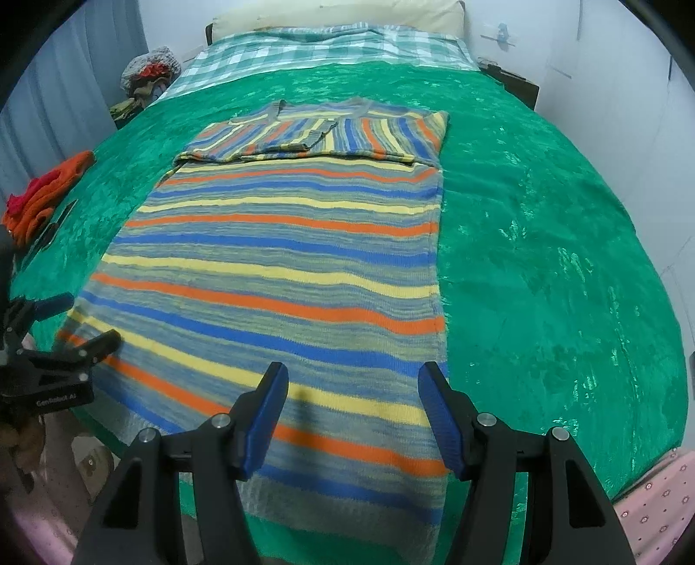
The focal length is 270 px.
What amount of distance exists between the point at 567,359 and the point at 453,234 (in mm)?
131

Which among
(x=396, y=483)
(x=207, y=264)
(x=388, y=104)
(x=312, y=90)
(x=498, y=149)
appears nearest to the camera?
(x=396, y=483)

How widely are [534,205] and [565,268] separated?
8.2 cm

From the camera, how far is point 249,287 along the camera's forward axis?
18.1 centimetres

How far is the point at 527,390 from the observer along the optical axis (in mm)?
129

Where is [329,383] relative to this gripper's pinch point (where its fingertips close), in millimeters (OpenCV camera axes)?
(-13, 11, 14)

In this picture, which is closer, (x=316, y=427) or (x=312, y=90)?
(x=316, y=427)

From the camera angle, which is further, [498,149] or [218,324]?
[498,149]

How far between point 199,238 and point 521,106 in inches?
27.16

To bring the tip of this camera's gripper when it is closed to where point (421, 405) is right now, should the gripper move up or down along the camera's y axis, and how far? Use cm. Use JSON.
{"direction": "down", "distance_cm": 2.2}

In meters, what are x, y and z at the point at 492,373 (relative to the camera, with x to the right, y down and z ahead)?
(0.085, 0.046, 0.139)

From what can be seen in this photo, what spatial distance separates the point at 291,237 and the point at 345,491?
0.591ft

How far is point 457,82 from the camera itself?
506 millimetres

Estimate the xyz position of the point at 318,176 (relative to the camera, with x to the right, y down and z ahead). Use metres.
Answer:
(-0.033, -0.123, 0.250)

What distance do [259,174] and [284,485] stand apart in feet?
0.947

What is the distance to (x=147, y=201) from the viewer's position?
265mm

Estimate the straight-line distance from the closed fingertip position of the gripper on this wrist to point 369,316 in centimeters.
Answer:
4.3

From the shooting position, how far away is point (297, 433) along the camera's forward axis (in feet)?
0.423

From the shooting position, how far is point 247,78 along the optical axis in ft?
2.388

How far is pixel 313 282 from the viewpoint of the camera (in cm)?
18.1

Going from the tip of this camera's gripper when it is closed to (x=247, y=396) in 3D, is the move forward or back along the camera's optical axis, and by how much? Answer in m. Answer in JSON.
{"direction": "back", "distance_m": 0.042}

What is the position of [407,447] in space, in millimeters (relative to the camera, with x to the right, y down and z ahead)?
(30, 78, 120)

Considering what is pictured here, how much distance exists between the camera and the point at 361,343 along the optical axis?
15.4 cm

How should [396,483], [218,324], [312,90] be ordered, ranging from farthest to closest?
1. [312,90]
2. [218,324]
3. [396,483]

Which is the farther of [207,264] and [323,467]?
[207,264]

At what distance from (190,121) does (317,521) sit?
746mm

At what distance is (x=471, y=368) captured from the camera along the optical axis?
0.142 metres
